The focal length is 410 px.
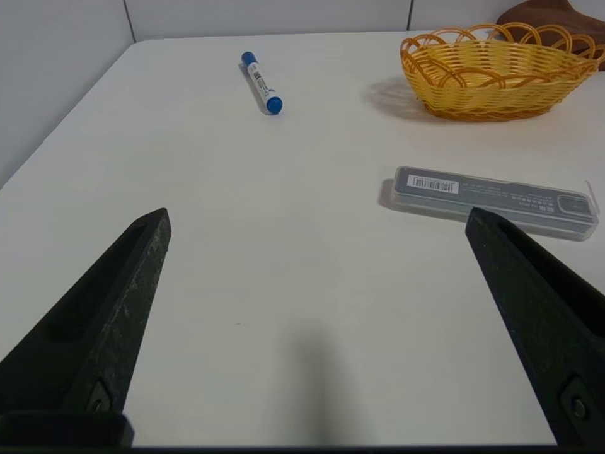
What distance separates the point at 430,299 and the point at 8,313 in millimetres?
249

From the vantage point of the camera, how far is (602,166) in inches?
13.07

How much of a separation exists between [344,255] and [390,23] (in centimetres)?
46.4

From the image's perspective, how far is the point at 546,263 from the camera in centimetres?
9.8

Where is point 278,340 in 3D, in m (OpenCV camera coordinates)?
(-0.013, 0.061, 0.217)

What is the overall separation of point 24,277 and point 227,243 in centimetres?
13.3

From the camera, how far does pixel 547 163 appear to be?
1.099ft

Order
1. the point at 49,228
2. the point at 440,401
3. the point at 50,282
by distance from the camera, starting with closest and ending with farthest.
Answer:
1. the point at 440,401
2. the point at 50,282
3. the point at 49,228

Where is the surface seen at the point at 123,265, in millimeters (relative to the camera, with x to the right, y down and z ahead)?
(-42, 9, 94)

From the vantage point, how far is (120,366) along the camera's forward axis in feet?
0.271

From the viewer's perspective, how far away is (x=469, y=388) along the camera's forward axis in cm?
19.7

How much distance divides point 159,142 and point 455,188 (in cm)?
25.8

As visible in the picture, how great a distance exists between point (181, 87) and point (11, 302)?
0.303 metres

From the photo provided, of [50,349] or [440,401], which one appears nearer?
[50,349]

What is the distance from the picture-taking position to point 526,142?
359 millimetres

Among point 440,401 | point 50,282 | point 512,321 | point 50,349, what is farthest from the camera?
point 50,282

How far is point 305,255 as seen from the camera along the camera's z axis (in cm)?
26.3

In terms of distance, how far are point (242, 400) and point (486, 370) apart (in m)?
0.121

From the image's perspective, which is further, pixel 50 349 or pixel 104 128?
pixel 104 128

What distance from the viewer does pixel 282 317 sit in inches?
8.96

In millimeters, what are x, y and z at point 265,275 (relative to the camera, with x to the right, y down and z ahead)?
(-23, 30, 250)

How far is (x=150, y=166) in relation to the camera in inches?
13.49

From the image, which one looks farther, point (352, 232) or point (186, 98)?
point (186, 98)
